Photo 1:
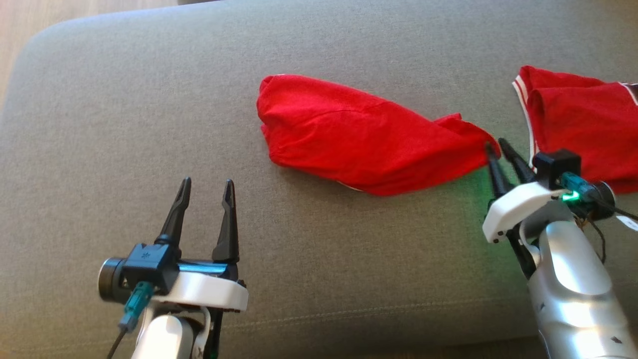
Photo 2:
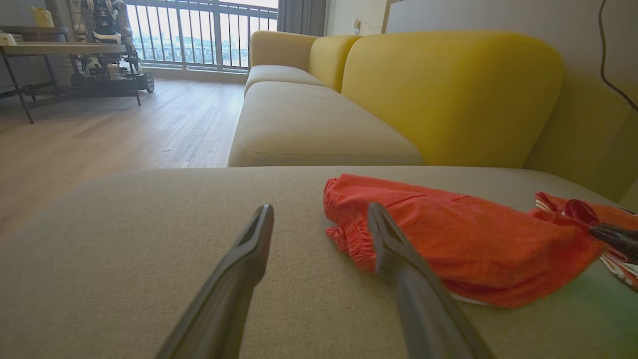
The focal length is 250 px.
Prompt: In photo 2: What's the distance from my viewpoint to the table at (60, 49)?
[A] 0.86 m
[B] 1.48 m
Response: B

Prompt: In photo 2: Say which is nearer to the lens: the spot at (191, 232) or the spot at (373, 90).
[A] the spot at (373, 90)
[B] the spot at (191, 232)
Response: B

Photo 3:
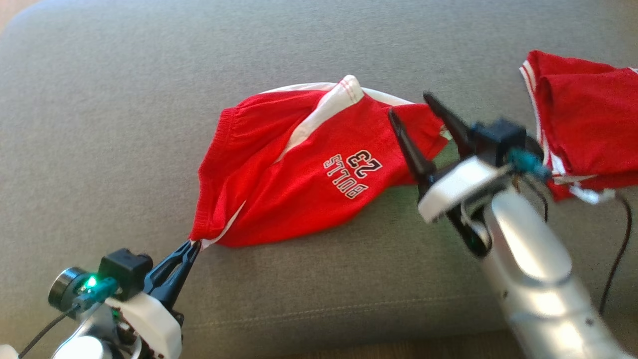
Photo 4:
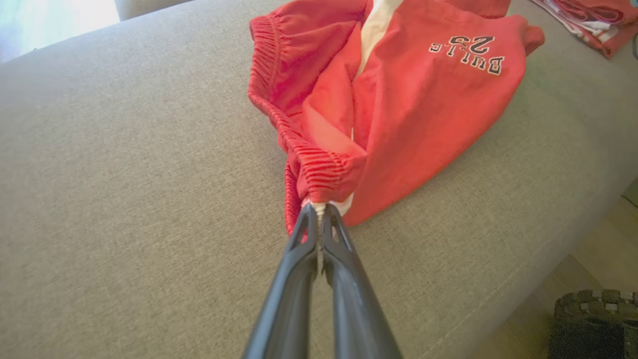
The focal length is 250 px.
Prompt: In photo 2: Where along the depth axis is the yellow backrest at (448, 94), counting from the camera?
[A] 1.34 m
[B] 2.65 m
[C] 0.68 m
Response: C

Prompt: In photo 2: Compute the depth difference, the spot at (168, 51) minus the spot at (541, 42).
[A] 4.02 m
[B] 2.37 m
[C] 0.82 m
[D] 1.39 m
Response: B

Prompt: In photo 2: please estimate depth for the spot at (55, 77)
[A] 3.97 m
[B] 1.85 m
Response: B

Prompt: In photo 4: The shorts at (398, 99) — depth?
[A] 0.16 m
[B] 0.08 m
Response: A

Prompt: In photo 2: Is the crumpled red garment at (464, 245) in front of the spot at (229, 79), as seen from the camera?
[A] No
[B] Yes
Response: B

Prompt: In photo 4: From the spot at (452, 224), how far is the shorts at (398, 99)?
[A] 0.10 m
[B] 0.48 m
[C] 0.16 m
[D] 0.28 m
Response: A

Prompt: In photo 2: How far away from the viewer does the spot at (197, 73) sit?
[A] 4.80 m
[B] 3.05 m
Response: B

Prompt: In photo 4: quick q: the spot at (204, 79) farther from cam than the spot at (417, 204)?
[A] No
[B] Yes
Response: B

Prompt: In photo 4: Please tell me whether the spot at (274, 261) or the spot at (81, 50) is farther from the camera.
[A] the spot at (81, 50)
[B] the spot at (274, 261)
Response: A

